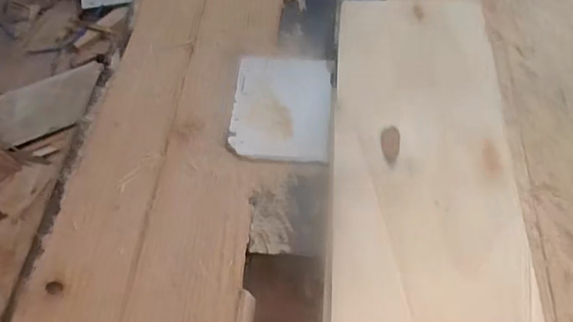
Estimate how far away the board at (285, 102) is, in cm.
66.9
